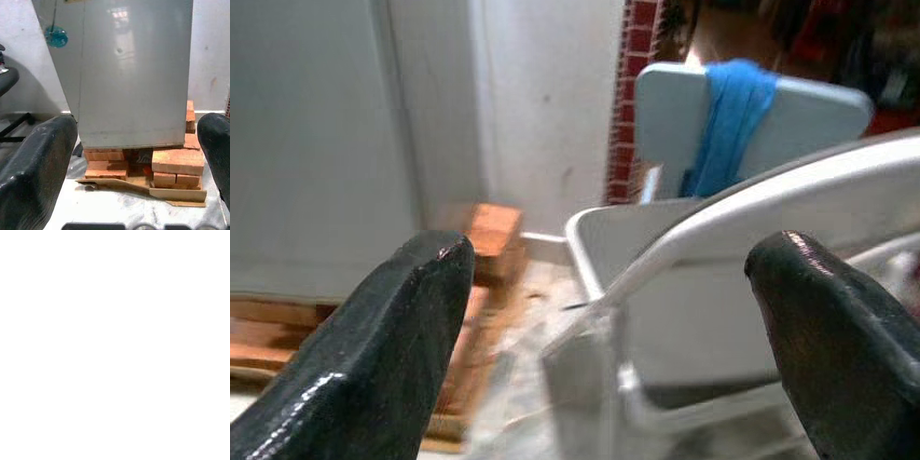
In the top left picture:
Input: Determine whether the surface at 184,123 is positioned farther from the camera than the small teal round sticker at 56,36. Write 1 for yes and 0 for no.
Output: 1
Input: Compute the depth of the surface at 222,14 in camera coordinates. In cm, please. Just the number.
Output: 86.9
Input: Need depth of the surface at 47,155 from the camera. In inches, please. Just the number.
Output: 2.7
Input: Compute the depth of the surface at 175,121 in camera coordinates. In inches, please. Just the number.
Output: 30.4
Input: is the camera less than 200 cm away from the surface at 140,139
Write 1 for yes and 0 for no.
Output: 1
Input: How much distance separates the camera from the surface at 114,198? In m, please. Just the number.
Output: 0.910
